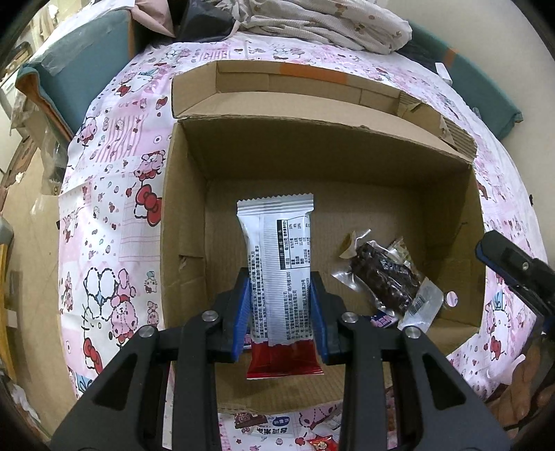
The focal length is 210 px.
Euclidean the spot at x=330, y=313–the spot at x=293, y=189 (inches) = 6
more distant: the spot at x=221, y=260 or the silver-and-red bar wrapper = spot at x=221, y=260
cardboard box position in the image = x=184, y=221
